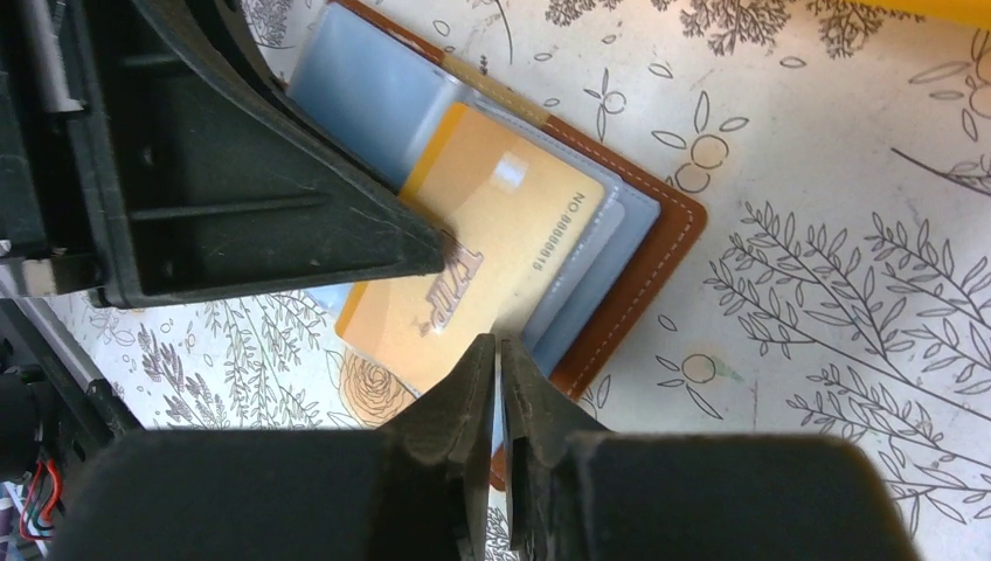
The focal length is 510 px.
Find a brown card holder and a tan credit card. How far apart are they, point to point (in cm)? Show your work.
Brown card holder: at (676, 230), depth: about 13.9 cm
Tan credit card: at (507, 201), depth: about 14.6 cm
Difference in the image plane: about 4.7 cm
Depth difference = 14.6 - 13.9 = 0.7 cm
Distance = sqrt(difference in the image plane^2 + depth difference^2) = sqrt(4.7^2 + 0.7^2) = 4.8 cm
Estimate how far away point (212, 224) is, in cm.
13.9
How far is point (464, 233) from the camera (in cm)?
15.1
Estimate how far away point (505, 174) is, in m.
0.15
